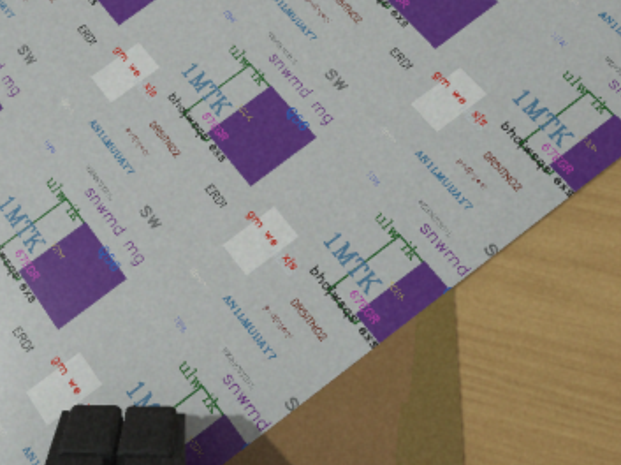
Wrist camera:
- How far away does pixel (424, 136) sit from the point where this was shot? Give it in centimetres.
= 17.5
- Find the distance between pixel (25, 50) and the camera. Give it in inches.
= 7.0
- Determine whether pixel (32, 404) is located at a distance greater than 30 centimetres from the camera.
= no
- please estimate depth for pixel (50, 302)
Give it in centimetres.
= 16.0
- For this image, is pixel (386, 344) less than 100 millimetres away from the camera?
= no
